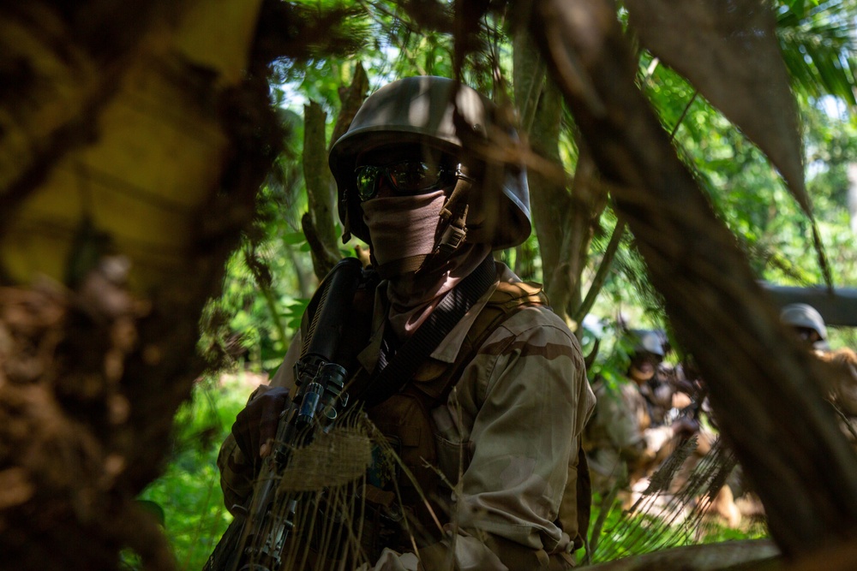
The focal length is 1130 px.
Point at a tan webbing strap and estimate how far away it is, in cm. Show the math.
Location: (480, 335)
Edge pixels: (425, 403), (530, 282)
Apparent size = √((530 − 425)² + (403 − 282)²) = 160 px
Actual size ≈ 22.5 cm
Depth = focal length × actual size / apparent size = 1130 × 22.5 / 160 = 158.9 cm
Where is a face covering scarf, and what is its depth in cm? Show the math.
Location: (412, 240)
Edge pixels: (402, 196), (428, 316)
Apparent size = √((428 − 402)² + (316 − 196)²) = 123 px
Actual size ≈ 17.7 cm
Depth = focal length × actual size / apparent size = 1130 × 17.7 / 123 = 162.6 cm
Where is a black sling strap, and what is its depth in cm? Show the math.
Location: (429, 335)
Edge pixels: (366, 407), (493, 258)
Apparent size = √((493 − 366)² + (407 − 258)²) = 196 px
Actual size ≈ 27.0 cm
Depth = focal length × actual size / apparent size = 1130 × 27.0 / 196 = 155.7 cm
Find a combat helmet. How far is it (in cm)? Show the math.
Location: (446, 134)
Edge pixels: (357, 114), (529, 198)
Apparent size = √((529 − 357)² + (198 − 114)²) = 191 px
Actual size ≈ 28.3 cm
Depth = focal length × actual size / apparent size = 1130 × 28.3 / 191 = 167.4 cm
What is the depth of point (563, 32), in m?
1.017
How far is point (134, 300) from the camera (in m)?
0.975
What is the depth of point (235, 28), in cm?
102.2
